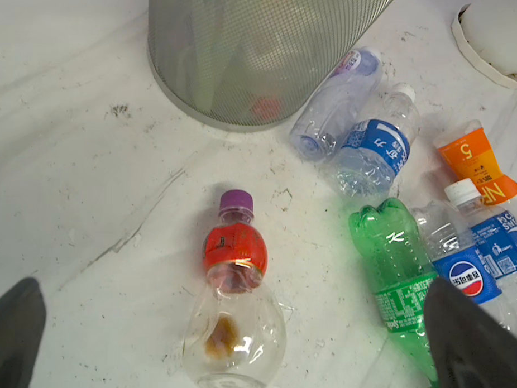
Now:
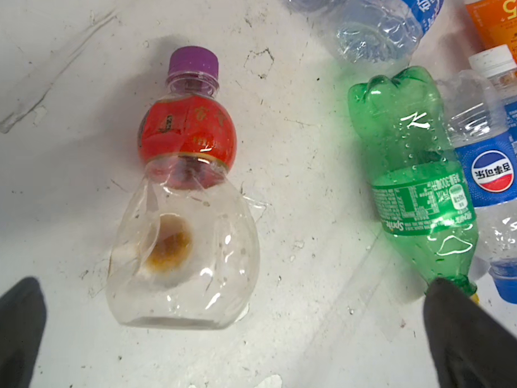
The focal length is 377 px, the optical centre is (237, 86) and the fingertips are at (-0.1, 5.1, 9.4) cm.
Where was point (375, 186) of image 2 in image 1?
[375, 293]
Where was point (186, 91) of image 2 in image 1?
[232, 220]
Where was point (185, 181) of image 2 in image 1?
[232, 287]
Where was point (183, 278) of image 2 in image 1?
[233, 363]
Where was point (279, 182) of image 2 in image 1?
[301, 291]
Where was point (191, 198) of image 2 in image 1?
[237, 300]
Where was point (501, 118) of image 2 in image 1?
[468, 235]
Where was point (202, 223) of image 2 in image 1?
[245, 318]
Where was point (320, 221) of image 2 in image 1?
[336, 324]
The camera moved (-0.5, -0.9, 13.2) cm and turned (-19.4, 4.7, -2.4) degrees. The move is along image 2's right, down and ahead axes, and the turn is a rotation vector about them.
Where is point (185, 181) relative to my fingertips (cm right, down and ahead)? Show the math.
Match in image 1: (232, 287)
Lens distortion: small, but non-square pixels can throw off triangulation
Estimated depth ≈ 18.6 cm
Right of the camera ≈ -2.6 cm
Down from the camera ≈ 4.4 cm
Offset = (right, down, depth) - fingertips = (-2.6, 4.4, 18.6) - (-0.1, 5.1, 9.4) = (-2.5, -0.7, 9.2) cm
Would closing now pinch that exact spot? no
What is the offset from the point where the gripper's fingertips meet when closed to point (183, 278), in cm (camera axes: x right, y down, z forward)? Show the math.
Match in image 1: (233, 363)
Lens distortion: small, but non-square pixels can throw off triangulation
Estimated depth ≈ 15.9 cm
Right of the camera ≈ -2.3 cm
Down from the camera ≈ 7.6 cm
Offset = (right, down, depth) - fingertips = (-2.3, 7.6, 15.9) - (-0.1, 5.1, 9.4) = (-2.2, 2.5, 6.5) cm
Would closing now pinch that exact spot? no
